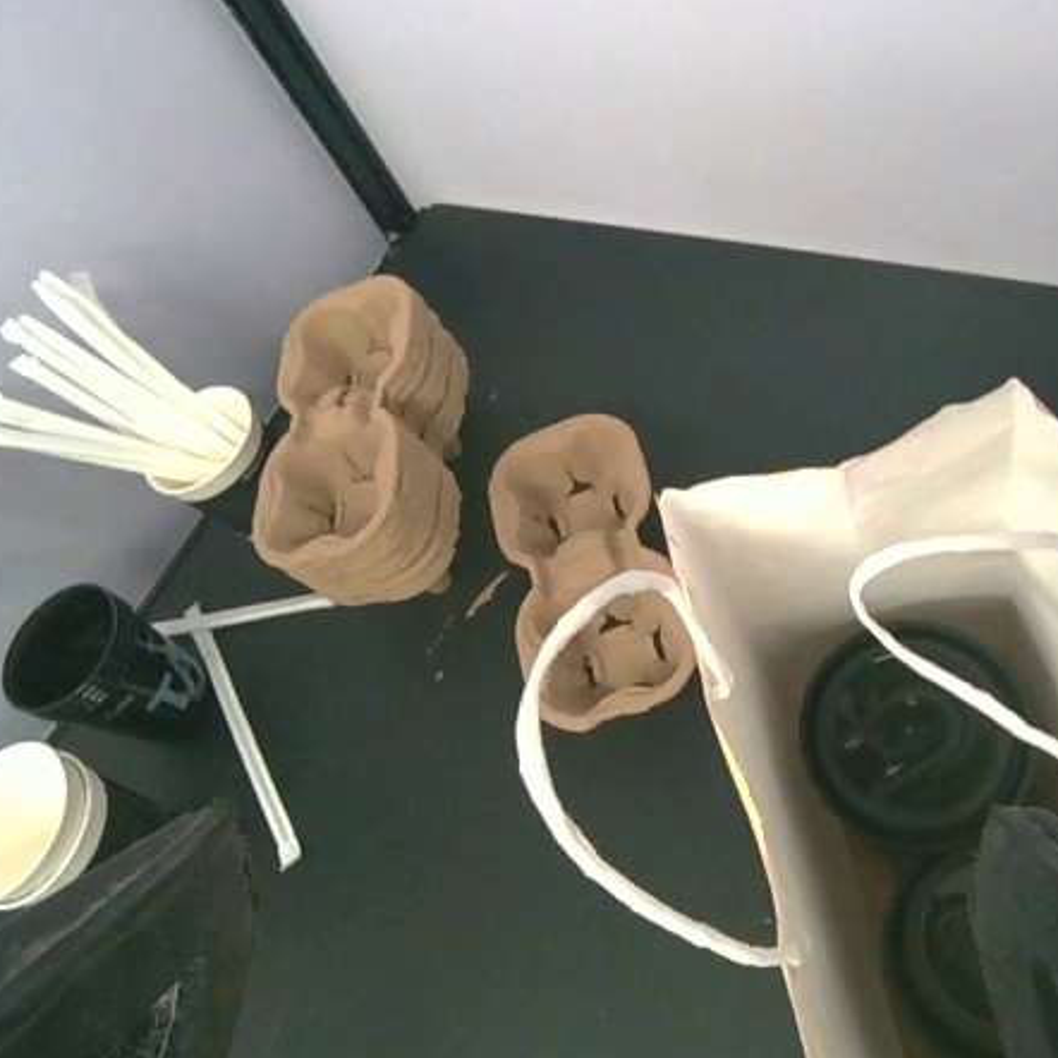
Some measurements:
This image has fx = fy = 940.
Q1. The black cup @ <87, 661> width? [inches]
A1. 3.3 in

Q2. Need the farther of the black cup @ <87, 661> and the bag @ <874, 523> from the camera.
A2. the black cup

